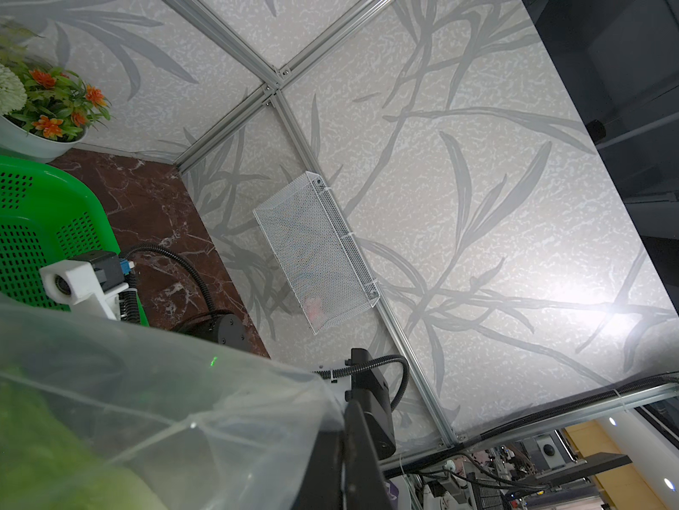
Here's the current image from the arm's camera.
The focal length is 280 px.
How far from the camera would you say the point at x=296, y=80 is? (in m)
0.774
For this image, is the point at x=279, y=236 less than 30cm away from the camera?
nope
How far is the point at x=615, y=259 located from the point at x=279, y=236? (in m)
0.787
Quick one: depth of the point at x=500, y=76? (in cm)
63.8
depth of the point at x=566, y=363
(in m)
0.674
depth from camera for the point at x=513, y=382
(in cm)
71.8
